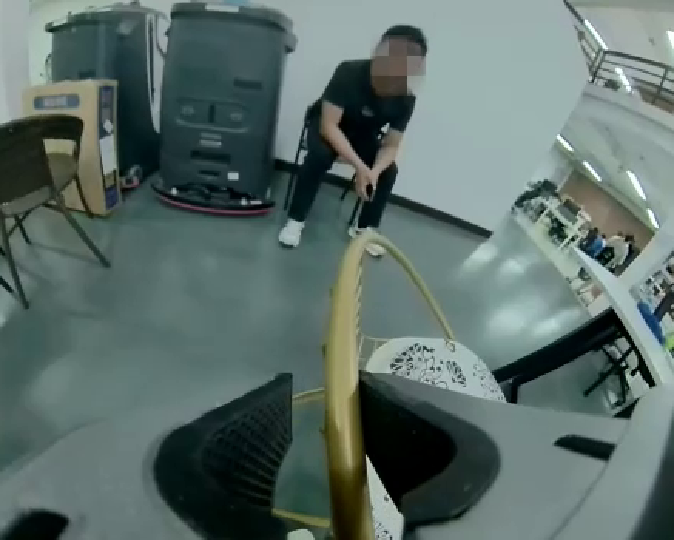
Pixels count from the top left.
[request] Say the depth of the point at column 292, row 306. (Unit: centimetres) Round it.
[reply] 101
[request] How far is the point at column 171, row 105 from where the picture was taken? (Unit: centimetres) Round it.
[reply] 78
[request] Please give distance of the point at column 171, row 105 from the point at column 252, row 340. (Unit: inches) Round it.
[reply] 44
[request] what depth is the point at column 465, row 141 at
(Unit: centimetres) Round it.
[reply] 173
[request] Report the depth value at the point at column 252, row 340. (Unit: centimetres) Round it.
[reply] 85
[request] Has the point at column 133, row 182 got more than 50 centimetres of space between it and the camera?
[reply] Yes.
